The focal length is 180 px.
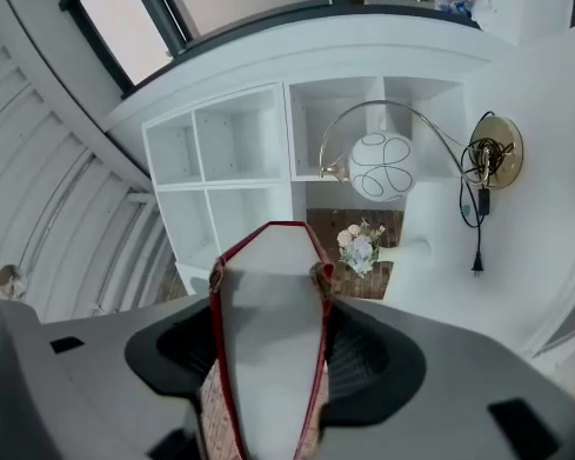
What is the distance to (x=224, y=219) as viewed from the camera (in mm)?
762

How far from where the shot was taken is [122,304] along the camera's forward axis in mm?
1097

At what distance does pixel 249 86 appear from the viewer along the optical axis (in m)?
0.428

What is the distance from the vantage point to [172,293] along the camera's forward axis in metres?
1.418

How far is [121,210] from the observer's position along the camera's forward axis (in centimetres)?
135.2

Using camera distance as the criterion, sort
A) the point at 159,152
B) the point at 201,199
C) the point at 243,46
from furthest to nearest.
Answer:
the point at 201,199
the point at 159,152
the point at 243,46

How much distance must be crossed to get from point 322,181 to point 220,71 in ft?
3.023

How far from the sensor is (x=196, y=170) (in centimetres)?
90.0

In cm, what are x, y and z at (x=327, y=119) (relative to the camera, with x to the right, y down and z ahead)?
(19.5, -50.3, 72.1)

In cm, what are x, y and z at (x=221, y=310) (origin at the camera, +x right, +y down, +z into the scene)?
(-3.5, 4.5, 9.1)

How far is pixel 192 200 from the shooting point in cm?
94.3

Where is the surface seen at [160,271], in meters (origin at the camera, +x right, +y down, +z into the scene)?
(-1.217, 0.436, 1.486)

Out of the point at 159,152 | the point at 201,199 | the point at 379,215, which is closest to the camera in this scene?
the point at 159,152

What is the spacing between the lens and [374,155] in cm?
27.4

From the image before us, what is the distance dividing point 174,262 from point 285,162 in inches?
63.44

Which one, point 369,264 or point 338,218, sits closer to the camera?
point 369,264

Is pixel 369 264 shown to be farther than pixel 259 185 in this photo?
Yes

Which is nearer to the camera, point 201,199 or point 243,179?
point 243,179

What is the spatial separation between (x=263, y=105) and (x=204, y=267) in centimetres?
82.0

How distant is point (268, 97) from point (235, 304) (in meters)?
0.634

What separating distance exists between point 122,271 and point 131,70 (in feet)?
5.560

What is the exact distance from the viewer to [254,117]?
2.288 ft

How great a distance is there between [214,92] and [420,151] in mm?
932
